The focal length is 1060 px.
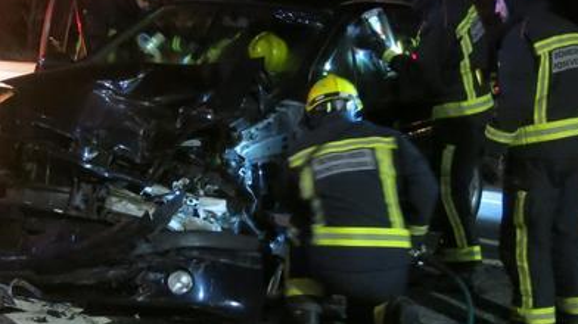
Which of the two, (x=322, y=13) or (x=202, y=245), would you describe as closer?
(x=202, y=245)

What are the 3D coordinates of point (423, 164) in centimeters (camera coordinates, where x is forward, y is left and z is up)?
(494, -63, -1)

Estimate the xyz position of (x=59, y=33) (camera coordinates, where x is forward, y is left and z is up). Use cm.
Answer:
(730, 160, 90)

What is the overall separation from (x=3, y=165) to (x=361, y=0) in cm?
250

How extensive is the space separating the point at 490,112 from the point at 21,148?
2.77 m

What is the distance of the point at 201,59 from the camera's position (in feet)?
21.0

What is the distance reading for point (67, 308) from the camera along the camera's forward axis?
17.8ft

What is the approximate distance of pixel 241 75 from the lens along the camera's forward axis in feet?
18.7

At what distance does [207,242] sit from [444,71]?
2052mm

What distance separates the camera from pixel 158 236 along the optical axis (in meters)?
4.88

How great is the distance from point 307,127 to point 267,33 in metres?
1.22

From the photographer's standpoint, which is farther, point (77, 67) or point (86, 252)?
point (77, 67)

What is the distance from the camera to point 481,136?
6415mm

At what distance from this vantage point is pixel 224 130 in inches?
208

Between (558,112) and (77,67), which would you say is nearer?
(558,112)

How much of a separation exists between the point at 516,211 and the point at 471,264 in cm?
106

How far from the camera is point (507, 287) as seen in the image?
6.30 m

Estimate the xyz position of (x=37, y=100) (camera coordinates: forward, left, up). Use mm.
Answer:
(5619, 1352, 329)

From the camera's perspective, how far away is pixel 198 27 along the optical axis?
672cm

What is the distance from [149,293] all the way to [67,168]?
0.85 meters

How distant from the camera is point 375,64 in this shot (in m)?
6.54
